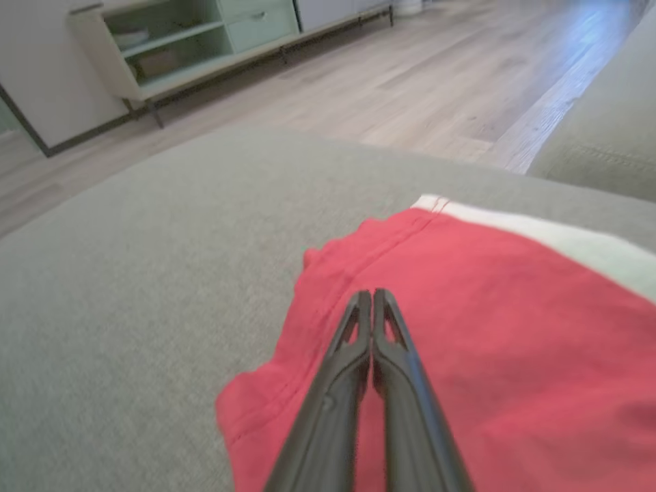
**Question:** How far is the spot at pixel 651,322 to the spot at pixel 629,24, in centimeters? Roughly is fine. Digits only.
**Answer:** 260

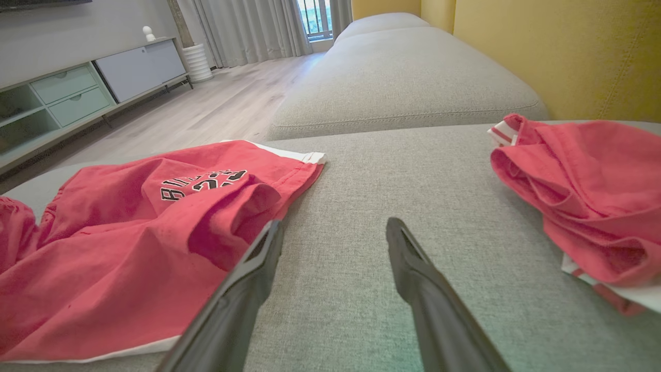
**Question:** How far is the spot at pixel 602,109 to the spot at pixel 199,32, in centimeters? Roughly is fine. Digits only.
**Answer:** 398

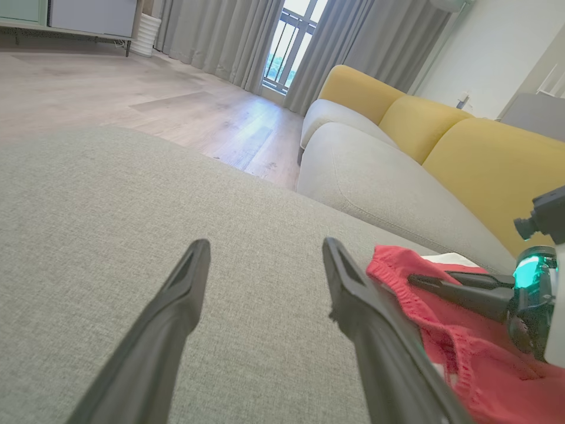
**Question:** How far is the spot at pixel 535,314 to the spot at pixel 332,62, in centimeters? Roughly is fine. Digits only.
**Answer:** 366

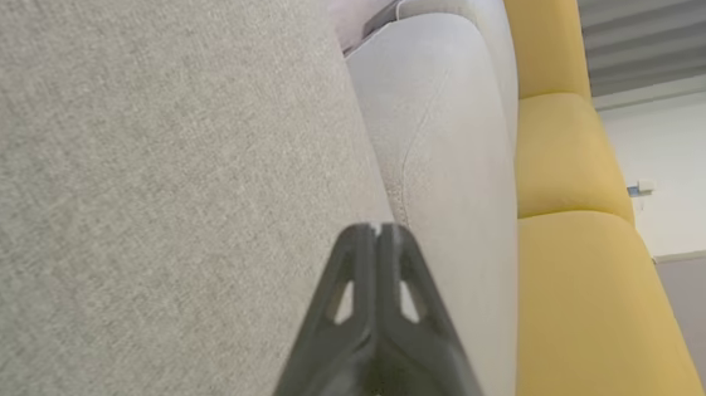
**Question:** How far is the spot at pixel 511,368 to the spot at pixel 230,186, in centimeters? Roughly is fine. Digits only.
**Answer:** 86

